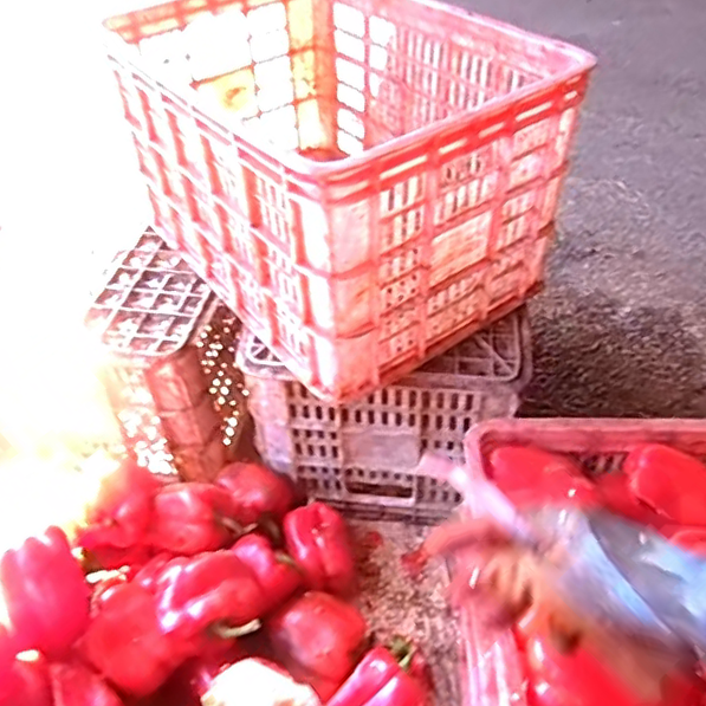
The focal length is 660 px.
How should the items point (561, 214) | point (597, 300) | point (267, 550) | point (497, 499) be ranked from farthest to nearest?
point (561, 214) → point (597, 300) → point (267, 550) → point (497, 499)

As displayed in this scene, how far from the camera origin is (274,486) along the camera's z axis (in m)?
0.899

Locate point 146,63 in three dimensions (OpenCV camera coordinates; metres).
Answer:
(-0.282, -0.395, 0.875)

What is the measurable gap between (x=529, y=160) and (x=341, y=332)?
0.259 m

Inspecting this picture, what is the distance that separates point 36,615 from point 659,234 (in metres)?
1.367

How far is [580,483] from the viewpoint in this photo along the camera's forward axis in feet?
2.053

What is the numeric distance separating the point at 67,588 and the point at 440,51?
75.8cm

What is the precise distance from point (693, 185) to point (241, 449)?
1297mm

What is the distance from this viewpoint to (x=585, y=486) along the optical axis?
62.0 cm

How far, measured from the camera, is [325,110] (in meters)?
1.083

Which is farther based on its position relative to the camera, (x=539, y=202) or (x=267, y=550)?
(x=267, y=550)

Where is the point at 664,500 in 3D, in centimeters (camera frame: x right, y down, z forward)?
(29.2, 13.8, 63.7)

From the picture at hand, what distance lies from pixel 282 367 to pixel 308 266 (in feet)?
0.622

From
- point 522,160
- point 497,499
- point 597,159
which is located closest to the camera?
point 497,499

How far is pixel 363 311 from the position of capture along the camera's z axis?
25.44 inches

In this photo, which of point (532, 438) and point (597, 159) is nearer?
point (532, 438)

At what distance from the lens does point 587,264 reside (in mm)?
1384

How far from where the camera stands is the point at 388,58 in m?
0.903

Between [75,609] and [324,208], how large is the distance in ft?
1.629

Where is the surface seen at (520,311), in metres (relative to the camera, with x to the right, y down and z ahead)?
(0.210, -0.052, 0.834)

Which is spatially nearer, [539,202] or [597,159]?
[539,202]

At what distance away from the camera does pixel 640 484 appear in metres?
0.645

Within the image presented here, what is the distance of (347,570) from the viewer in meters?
0.851
